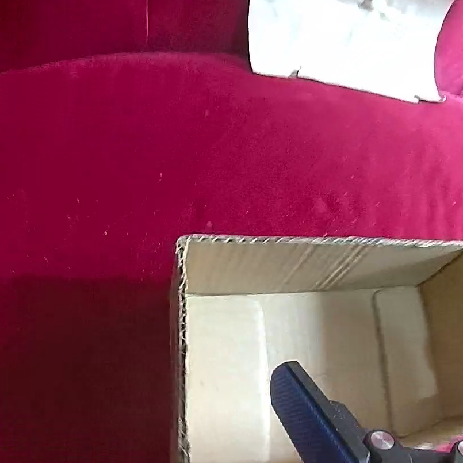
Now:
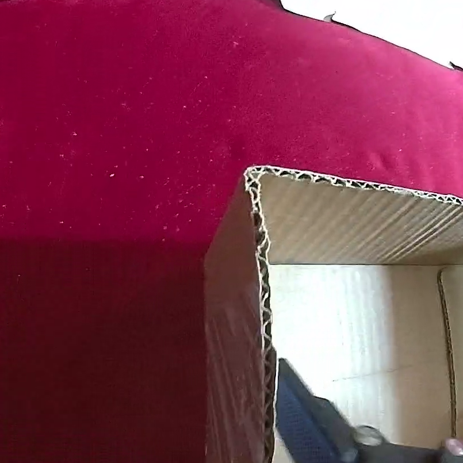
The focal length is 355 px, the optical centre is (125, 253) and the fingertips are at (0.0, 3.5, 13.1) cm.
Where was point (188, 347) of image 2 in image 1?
[161, 356]
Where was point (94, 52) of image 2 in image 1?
[91, 125]
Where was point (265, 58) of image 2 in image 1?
[231, 125]
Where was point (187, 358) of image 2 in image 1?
[159, 363]
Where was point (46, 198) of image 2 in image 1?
[53, 248]
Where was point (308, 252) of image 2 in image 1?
[246, 285]
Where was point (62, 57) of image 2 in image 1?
[66, 128]
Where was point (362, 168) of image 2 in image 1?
[305, 214]
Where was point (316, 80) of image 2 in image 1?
[274, 139]
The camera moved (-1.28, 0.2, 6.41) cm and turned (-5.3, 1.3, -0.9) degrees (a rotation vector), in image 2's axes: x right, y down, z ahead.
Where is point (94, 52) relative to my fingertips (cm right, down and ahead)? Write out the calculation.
Same point in image 1: (91, 125)
Lens distortion: too large to triangulate
Depth by eye ≈ 22.6 cm
Right of the camera ≈ -2.2 cm
Down from the camera ≈ -14.5 cm
Offset = (right, down, depth) - fingertips = (-2.2, -14.5, 22.6) - (0.0, 3.5, 13.1) = (-2.2, -18.0, 9.5) cm
Between the fingers? no
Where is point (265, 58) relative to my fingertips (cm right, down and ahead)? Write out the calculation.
Same point in image 1: (231, 125)
Lens distortion: too large to triangulate
Depth by eye ≈ 21.7 cm
Right of the camera ≈ 10.3 cm
Down from the camera ≈ -14.3 cm
Offset = (right, down, depth) - fingertips = (10.3, -14.3, 21.7) - (0.0, 3.5, 13.1) = (10.3, -17.8, 8.6) cm
Between the fingers? no
